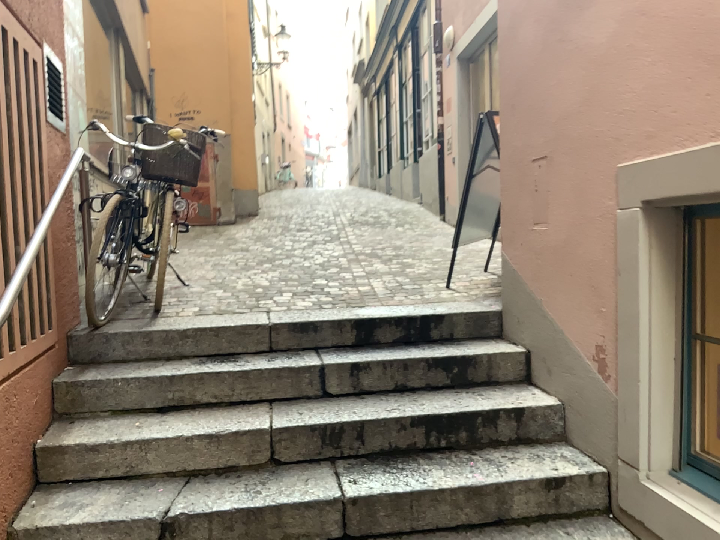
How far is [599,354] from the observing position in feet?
7.50

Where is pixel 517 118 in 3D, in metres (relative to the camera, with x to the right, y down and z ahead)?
(0.80, -0.74, 2.95)

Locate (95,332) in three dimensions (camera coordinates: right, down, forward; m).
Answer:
(-1.31, 0.31, 3.04)

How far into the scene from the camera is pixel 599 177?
2.25 metres

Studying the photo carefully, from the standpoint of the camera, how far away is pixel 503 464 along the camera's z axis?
235 cm

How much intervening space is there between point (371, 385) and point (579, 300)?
1.00 m

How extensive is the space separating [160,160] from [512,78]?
1.93m

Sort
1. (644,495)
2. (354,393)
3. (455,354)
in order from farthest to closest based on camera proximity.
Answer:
1. (455,354)
2. (354,393)
3. (644,495)

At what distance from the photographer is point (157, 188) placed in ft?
10.9

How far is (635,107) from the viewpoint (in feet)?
6.59

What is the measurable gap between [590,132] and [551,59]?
485mm

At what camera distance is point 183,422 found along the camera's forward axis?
2465mm

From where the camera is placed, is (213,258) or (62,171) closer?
(62,171)

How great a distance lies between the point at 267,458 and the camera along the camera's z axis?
7.81 feet

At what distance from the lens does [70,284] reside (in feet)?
9.77

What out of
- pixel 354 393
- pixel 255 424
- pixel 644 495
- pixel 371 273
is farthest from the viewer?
pixel 371 273

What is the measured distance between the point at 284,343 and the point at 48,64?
1.69 meters

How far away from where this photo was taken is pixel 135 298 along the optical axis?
373cm

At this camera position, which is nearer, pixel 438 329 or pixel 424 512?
pixel 424 512

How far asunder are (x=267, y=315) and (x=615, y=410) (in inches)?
73.3

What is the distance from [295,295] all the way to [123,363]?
119 cm

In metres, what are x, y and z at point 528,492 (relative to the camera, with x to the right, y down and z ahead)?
(0.65, 0.82, 2.22)

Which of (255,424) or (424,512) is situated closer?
(424,512)
